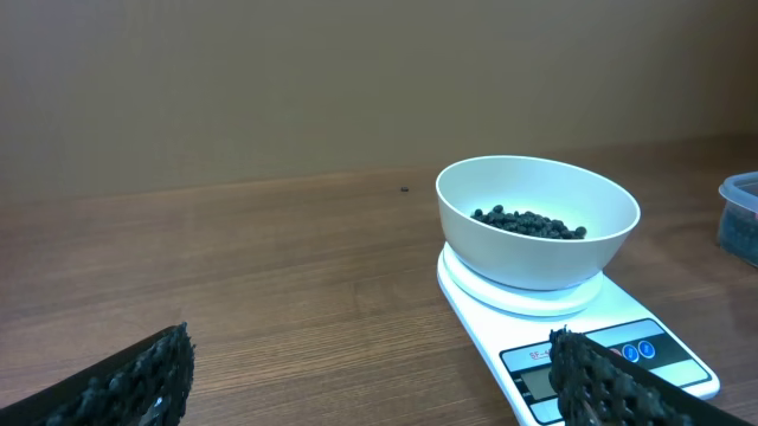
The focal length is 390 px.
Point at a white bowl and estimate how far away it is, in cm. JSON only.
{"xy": [546, 187], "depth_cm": 39.4}
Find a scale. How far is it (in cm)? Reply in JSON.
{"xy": [509, 315], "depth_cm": 30.9}
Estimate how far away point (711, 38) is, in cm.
66.8
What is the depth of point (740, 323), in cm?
33.6
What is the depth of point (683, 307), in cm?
35.4
